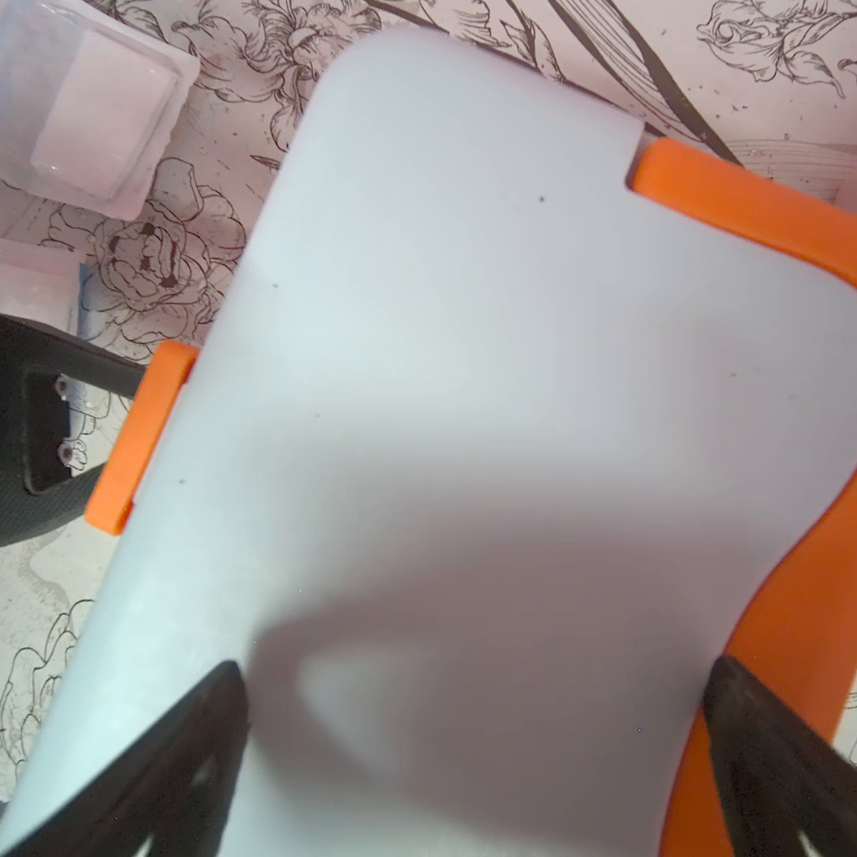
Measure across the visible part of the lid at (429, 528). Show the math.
True size ≈ 14.9 cm
Endpoints: (168, 422), (844, 698)
Size in the image = √((844 - 168)² + (698 - 422)²) = 730 px
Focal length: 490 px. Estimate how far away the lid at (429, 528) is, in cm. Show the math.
Depth = focal length × true size / size in the image = 490 × 14.9 / 730 = 10.0 cm
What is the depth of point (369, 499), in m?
0.101
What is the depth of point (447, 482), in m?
0.101
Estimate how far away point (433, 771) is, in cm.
9.8
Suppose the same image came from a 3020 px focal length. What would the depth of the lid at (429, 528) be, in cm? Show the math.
Depth = focal length × true size / size in the image = 3020 × 14.9 / 730 = 61.6 cm
